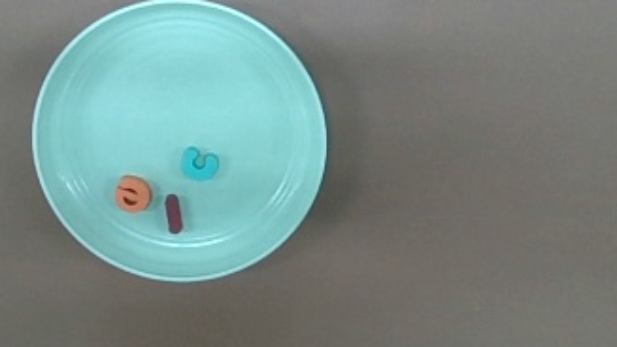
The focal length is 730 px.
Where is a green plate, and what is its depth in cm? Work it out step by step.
Location: (170, 74)
Edge pixels: (33, 139), (325, 139)
Apparent size = 325 - 33 = 292 px
Actual size ≈ 19.7 cm
Depth = focal length * actual size / apparent size = 730 * 19.7 / 292 = 49.2 cm
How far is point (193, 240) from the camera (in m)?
0.522
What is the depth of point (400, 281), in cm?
54.1
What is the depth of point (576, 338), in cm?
55.1
